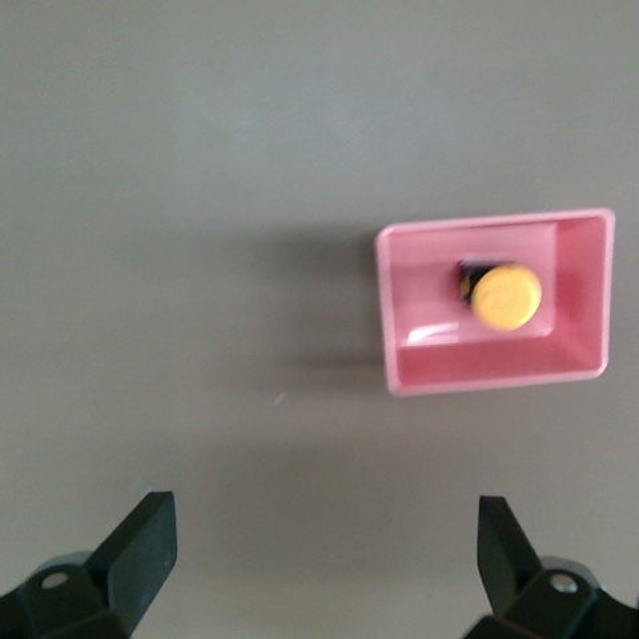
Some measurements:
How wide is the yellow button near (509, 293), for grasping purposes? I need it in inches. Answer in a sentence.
The true width of the yellow button near (509, 293) is 1.7 inches.
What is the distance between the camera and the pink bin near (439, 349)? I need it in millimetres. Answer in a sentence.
In this image, the depth of the pink bin near (439, 349) is roughly 398 millimetres.
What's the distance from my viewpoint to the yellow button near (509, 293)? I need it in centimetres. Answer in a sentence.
The yellow button near (509, 293) lies at roughly 31.1 centimetres from the camera.
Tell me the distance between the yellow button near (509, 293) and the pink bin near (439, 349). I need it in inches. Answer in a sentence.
The estimated distance from the pink bin near (439, 349) to the yellow button near (509, 293) is 3.9 inches.
